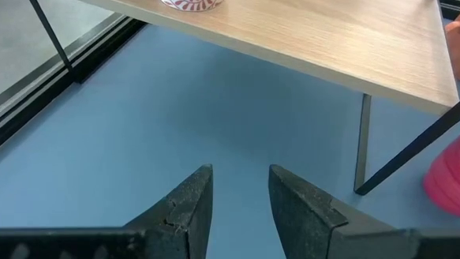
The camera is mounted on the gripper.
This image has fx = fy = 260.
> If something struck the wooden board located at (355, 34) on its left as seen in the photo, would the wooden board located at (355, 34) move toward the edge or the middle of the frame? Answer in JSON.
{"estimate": "the edge"}
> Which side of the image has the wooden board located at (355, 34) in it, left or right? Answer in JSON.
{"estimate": "right"}
